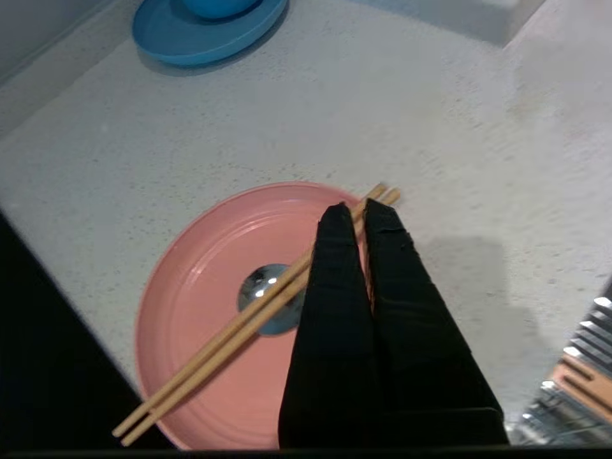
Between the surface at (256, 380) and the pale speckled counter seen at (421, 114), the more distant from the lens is the pale speckled counter seen at (421, 114).
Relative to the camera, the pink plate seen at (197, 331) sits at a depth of 307mm.
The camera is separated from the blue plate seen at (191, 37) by 495mm.
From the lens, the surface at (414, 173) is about 323mm away.
